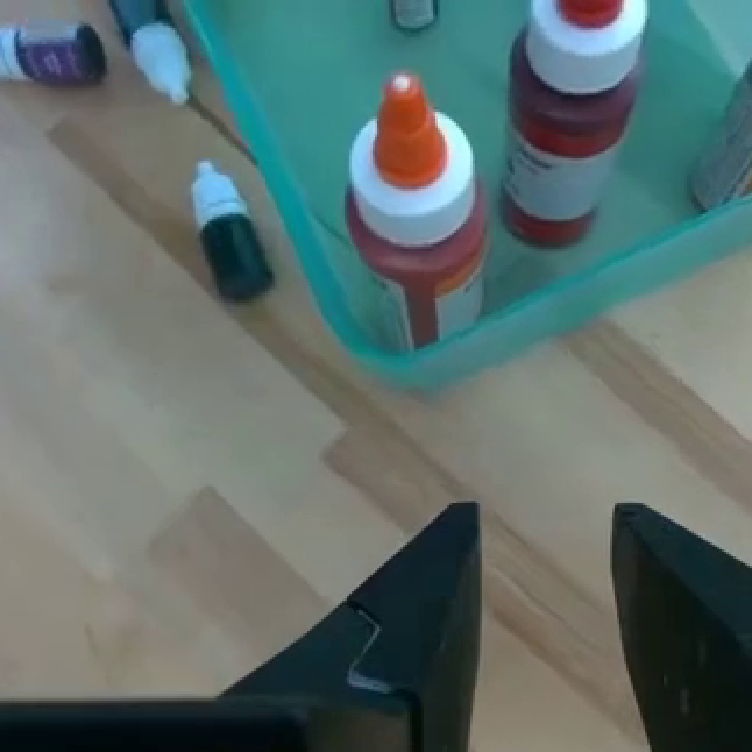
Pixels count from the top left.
Would a coin placed midway between the purple-labelled bottle seen at 52,54 and the orange cap seen at 408,138 be on the right of the orange cap seen at 408,138 in the photo?
no
Under the convention that brightness falls off with distance from the lens in a depth image, which object shows up more dimly, the orange cap seen at 408,138 or the purple-labelled bottle seen at 52,54?
the purple-labelled bottle
From the camera's view, a person staring at the orange cap seen at 408,138 hears 'look at the purple-labelled bottle seen at 52,54'. Which way do they turn, right or left?
left
Does reaching the orange cap seen at 408,138 with the camera take a longer move than reaching the purple-labelled bottle seen at 52,54?
no
